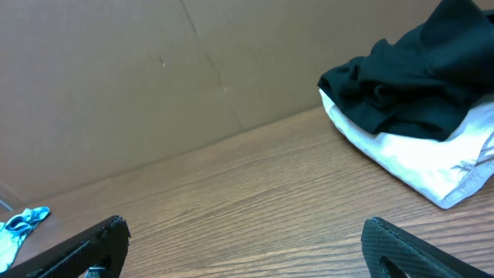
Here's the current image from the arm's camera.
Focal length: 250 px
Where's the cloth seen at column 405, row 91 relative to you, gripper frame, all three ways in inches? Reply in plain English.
From the current fingertip position, the cloth seen at column 405, row 91 is reached by moving 7.2 in right, 0.1 in up and 8.3 in forward.
